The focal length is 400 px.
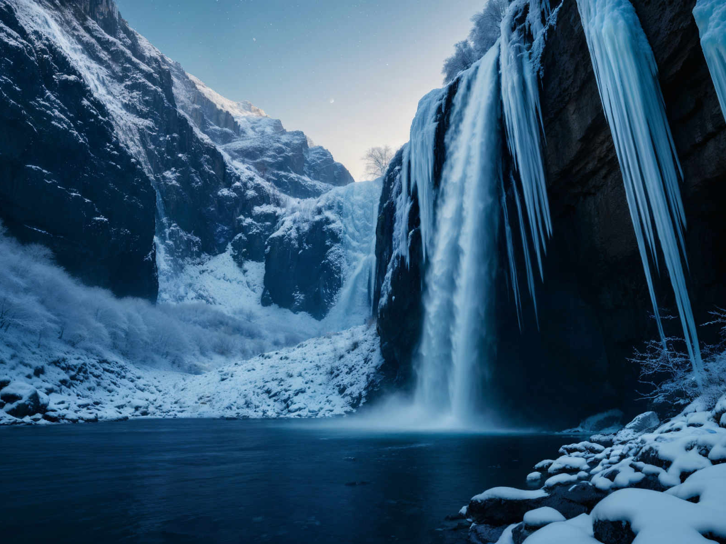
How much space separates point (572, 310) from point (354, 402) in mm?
16748

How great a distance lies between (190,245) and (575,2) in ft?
235

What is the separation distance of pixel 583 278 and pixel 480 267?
174 inches

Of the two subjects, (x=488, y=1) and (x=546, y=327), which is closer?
(x=546, y=327)

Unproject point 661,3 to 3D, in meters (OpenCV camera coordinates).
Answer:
(8.17, -7.34, 10.77)

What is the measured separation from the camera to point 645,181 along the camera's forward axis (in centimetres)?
1102

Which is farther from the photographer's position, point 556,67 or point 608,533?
point 556,67

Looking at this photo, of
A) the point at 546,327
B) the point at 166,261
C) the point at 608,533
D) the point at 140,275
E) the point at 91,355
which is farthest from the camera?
the point at 166,261

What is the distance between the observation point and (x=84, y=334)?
36.5m

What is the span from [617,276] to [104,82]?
78.2 meters

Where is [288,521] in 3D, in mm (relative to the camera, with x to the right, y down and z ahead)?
(-949, 3192, 5111)

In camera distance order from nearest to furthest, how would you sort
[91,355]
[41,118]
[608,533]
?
1. [608,533]
2. [91,355]
3. [41,118]

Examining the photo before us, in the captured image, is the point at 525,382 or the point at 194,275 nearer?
the point at 525,382

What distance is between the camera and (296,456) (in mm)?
10672

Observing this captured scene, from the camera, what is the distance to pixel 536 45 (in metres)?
16.0

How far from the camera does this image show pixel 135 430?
18863 mm

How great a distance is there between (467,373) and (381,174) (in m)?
39.8

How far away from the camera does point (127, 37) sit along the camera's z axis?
78475mm

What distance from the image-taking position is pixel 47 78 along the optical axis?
46.0 meters

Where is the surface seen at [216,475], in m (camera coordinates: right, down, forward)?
(-2.93, 4.08, 8.05)

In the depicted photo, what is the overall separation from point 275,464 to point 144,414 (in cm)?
2613

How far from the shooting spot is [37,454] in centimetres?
1034

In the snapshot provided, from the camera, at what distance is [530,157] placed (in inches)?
638
